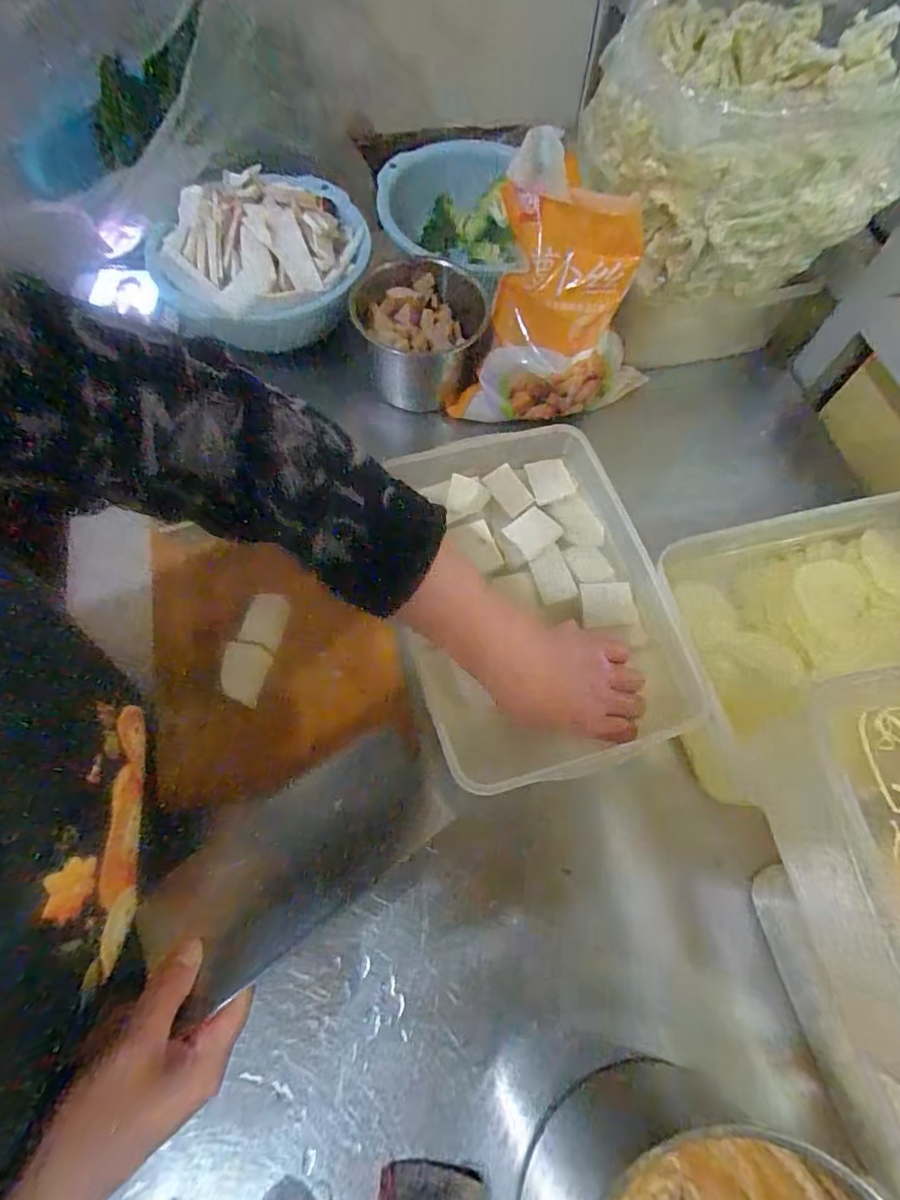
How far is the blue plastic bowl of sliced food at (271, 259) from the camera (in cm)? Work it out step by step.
Edge pixels: (144, 254), (371, 254)
Physical size ≈ 23.2 cm
Apparent size = 371 - 144 = 227 px
Focal length ≈ 550 px
Distance from the camera = focal length · physical size / apparent size = 550 · 23.2 / 227 = 56.2 cm
